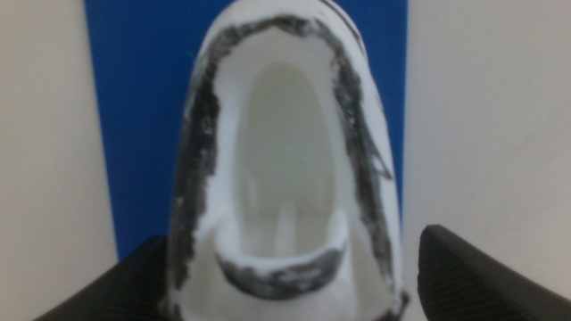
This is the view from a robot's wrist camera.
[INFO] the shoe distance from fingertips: 4 centimetres
